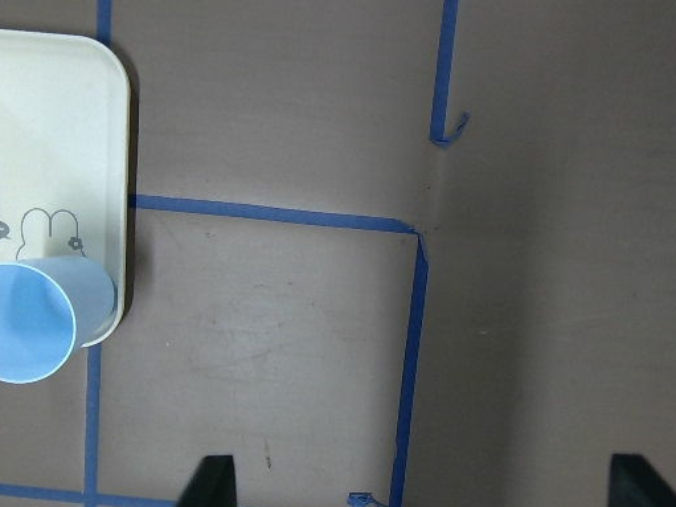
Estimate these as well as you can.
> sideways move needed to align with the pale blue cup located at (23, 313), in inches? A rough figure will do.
left: 10 in
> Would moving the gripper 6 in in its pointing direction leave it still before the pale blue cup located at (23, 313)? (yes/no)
yes
